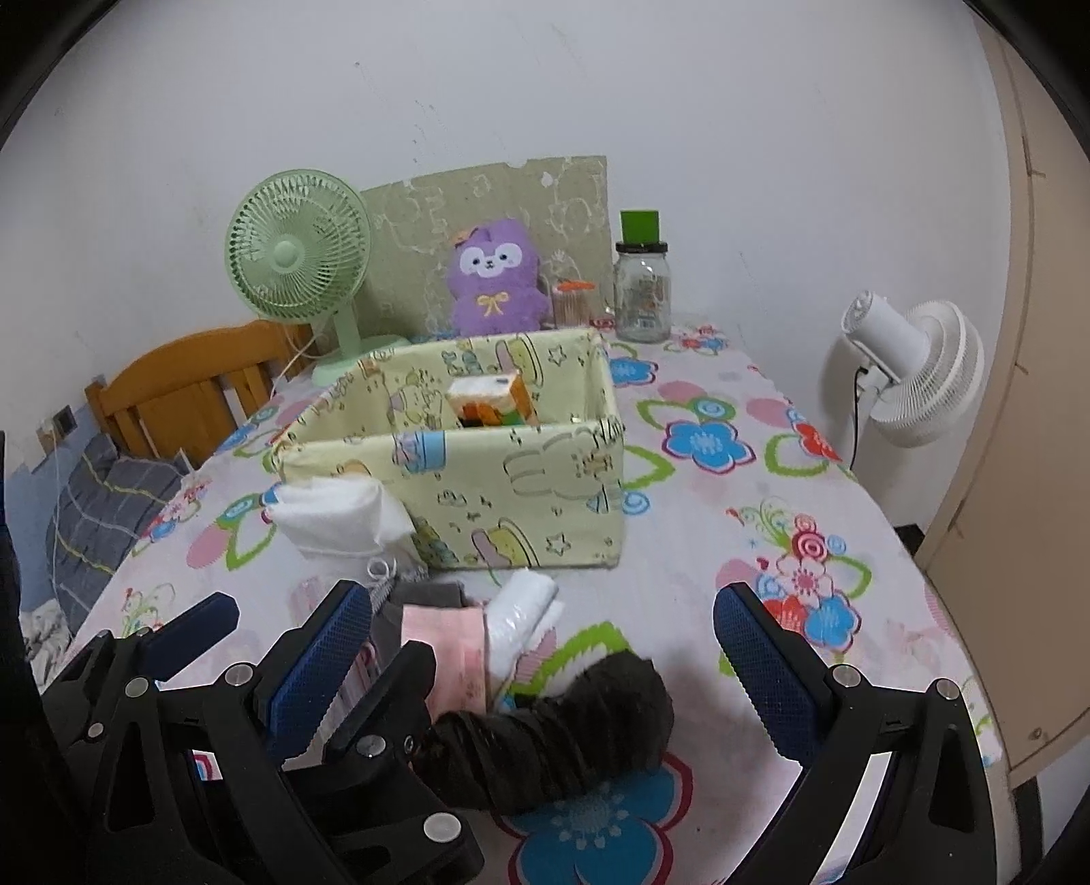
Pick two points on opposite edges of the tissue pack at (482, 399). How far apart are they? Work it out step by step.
Physical size ≈ 5.8 cm
Endpoints: (448, 402), (530, 397)
Size in pixels = sqrt((530 - 448)^2 + (402 - 397)^2) = 82 px
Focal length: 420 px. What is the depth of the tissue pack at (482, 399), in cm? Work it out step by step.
Depth = focal length * physical size / size in pixels = 420 * 5.8 / 82 = 29.7 cm
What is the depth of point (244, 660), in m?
0.20
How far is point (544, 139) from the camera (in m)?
0.50
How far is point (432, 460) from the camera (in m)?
0.20
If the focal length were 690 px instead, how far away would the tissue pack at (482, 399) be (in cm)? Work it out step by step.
Depth = focal length * physical size / size in pixels = 690 * 5.8 / 82 = 48.8 cm
